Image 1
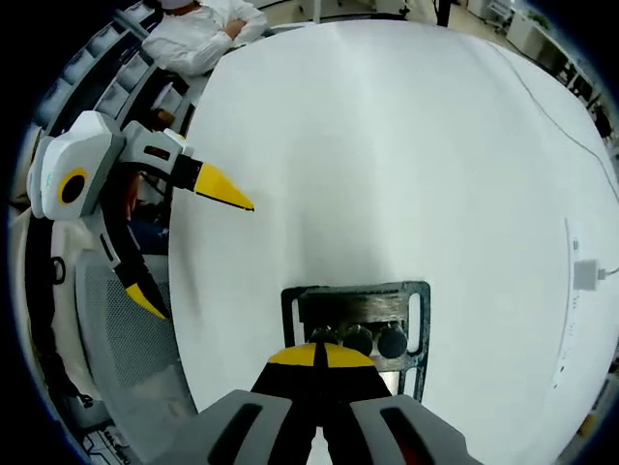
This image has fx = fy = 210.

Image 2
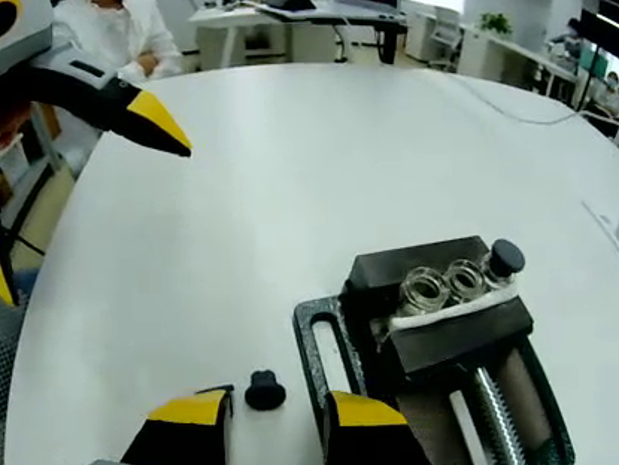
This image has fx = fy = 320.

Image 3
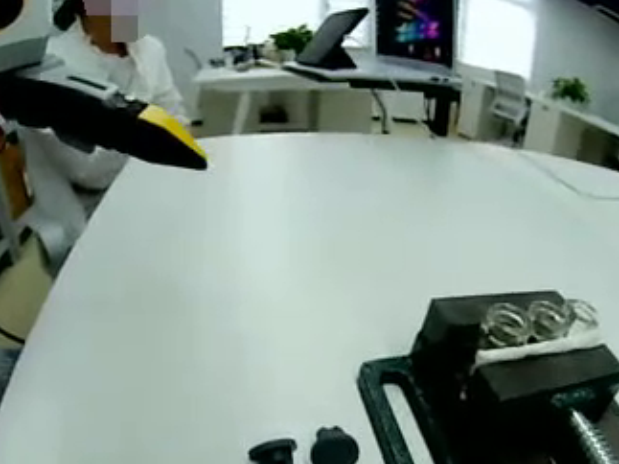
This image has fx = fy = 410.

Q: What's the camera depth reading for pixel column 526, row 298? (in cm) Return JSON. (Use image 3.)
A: {"estimate_cm": 17.6}
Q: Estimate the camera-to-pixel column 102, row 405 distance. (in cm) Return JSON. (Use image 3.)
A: {"estimate_cm": 15.6}
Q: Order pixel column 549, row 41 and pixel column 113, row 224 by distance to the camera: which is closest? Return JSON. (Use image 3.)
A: {"estimate": "pixel column 113, row 224"}
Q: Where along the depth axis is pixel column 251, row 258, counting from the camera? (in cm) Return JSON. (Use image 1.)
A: {"estimate_cm": 20.6}
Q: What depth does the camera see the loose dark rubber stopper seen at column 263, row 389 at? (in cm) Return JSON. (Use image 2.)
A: {"estimate_cm": 12.8}
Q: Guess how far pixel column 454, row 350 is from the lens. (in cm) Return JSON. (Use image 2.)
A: {"estimate_cm": 11.3}
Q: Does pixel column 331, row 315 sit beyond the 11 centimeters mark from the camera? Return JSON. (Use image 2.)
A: {"estimate": true}
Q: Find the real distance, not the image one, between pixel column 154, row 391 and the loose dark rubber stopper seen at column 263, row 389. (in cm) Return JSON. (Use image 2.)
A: {"estimate_cm": 5.7}
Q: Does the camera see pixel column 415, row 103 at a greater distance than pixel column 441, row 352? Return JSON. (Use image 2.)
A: {"estimate": true}
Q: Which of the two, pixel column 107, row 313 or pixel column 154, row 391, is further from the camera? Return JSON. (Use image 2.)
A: {"estimate": "pixel column 107, row 313"}
